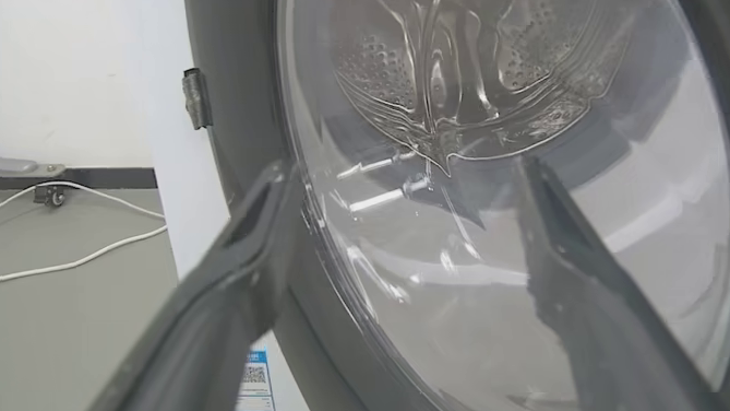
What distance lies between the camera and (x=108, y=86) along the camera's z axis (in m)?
1.079

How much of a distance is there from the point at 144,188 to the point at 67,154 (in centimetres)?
16.9

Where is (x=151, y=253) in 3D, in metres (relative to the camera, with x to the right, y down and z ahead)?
(-0.385, 0.082, 1.022)

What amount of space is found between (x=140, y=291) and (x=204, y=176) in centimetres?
52.2

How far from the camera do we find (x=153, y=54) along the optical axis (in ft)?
1.433

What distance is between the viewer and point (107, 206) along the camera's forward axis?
3.813 feet

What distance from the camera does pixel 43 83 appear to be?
1082 millimetres

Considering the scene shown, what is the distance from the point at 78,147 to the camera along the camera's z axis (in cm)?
115.6

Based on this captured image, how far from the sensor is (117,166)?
1178 mm

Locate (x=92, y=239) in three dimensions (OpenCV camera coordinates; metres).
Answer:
(-0.512, 0.061, 1.067)

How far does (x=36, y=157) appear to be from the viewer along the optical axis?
3.859 feet

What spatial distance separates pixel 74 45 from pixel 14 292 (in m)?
0.454

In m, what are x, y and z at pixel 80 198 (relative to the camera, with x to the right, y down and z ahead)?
(-0.599, -0.018, 1.188)

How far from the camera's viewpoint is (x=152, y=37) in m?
0.429

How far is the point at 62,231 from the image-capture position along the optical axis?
1.091 metres
